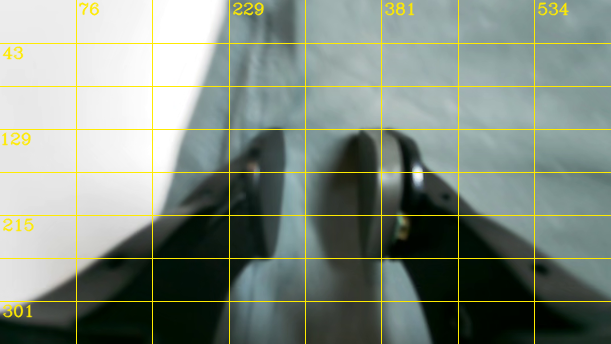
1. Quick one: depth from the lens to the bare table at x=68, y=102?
4.8 inches.
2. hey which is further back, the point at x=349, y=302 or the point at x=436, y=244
The point at x=349, y=302.
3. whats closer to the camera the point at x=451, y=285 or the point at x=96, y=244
The point at x=451, y=285.
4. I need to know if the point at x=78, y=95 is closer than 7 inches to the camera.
Yes.
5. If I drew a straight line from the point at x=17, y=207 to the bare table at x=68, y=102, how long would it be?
1.8 inches.
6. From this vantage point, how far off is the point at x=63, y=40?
4.7 inches.
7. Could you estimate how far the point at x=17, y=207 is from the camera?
4.9 inches.
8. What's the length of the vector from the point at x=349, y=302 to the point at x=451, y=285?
2.0 inches.
